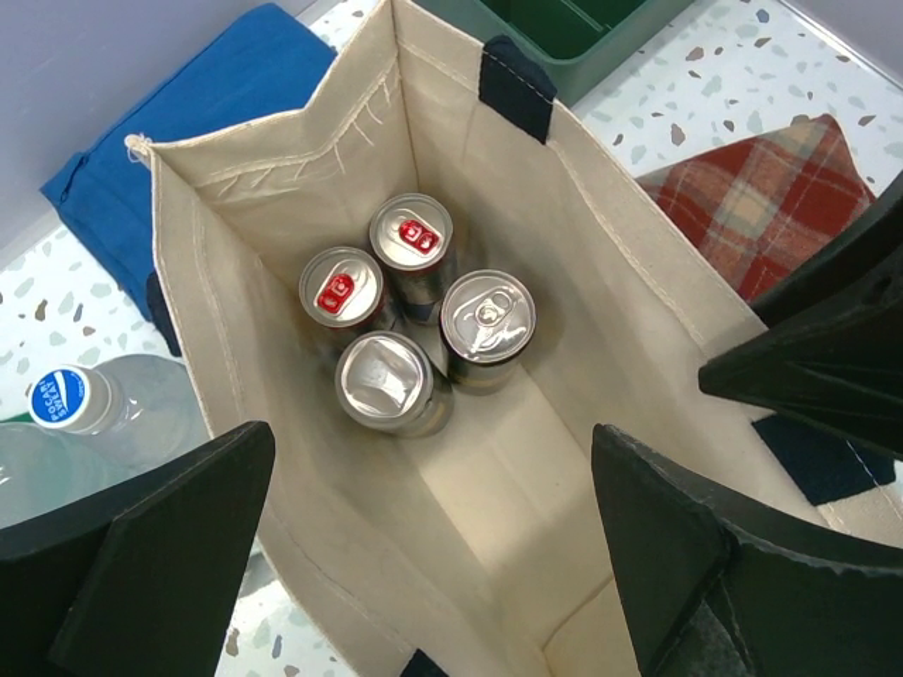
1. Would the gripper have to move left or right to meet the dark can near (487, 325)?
right
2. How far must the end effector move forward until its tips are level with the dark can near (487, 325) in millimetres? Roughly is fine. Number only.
134
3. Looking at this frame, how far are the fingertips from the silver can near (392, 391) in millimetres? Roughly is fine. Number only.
156
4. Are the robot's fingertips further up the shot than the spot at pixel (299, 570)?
yes
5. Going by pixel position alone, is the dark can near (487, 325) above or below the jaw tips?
above
